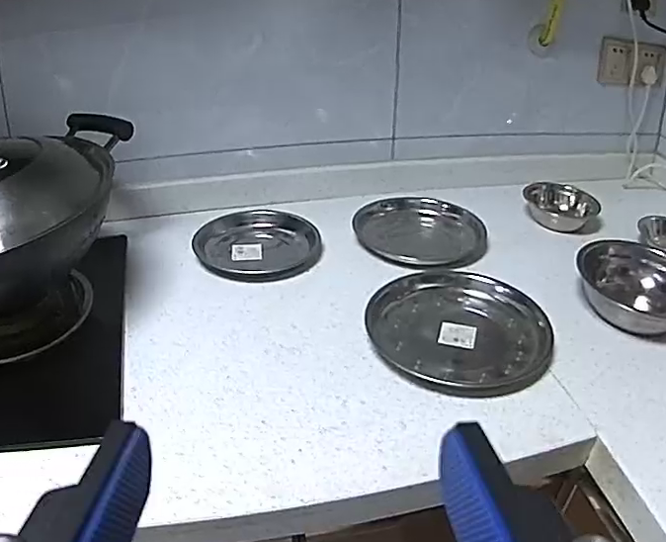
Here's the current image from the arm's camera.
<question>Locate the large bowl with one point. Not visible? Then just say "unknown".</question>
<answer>x=642, y=285</answer>
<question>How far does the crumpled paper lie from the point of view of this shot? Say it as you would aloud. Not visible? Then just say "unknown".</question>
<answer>unknown</answer>
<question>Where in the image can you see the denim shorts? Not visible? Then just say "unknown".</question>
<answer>unknown</answer>
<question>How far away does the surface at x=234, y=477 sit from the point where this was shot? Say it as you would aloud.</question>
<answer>Fifty-three centimetres</answer>
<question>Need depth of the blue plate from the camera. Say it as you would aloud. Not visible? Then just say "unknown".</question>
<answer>unknown</answer>
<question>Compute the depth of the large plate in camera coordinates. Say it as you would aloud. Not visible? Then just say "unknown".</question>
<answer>Seventy-one centimetres</answer>
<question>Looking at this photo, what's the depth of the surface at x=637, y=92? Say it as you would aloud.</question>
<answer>One hundred eleven centimetres</answer>
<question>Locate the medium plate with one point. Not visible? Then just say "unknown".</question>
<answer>x=419, y=231</answer>
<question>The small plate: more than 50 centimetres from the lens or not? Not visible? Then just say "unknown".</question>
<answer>Yes</answer>
